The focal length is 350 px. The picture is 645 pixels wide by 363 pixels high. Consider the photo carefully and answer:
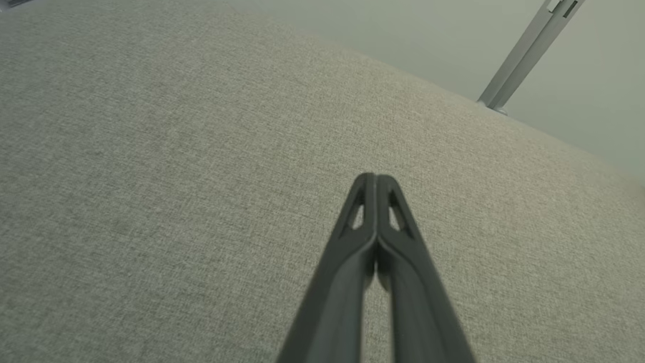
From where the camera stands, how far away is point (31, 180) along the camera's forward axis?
0.594ft

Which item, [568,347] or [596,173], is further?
[596,173]

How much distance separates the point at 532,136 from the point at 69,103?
1.424 ft

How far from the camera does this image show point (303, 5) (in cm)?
66.4

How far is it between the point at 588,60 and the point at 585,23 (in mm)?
77

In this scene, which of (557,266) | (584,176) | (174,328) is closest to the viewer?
(174,328)

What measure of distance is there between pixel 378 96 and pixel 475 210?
0.463 feet

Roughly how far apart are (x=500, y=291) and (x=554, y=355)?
0.147 feet

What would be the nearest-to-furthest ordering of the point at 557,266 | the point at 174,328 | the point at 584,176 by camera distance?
1. the point at 174,328
2. the point at 557,266
3. the point at 584,176

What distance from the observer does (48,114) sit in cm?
21.0

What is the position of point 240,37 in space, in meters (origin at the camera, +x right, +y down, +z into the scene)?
(-0.074, -0.132, 0.331)

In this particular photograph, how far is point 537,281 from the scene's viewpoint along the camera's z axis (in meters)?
0.226

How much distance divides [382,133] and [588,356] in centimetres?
20.5

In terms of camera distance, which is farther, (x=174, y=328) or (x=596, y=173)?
(x=596, y=173)

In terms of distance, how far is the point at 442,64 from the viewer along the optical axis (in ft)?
2.253

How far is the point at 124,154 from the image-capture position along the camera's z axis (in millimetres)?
204

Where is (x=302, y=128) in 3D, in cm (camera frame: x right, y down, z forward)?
(-1.4, -3.8, 26.0)

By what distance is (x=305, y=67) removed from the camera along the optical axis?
0.326m

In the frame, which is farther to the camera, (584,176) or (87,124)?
(584,176)

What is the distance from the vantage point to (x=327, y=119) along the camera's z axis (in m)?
0.276

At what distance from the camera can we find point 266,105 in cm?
26.7

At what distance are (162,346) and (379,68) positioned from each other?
333 millimetres

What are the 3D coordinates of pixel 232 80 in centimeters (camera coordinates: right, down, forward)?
(-6.8, -7.7, 27.7)
